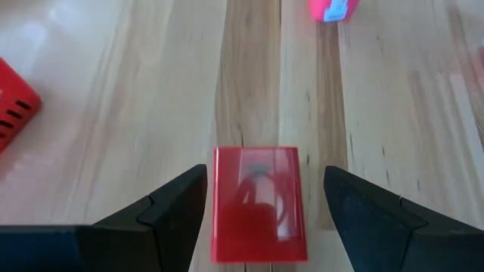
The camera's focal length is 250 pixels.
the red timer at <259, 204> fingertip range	17 millimeters
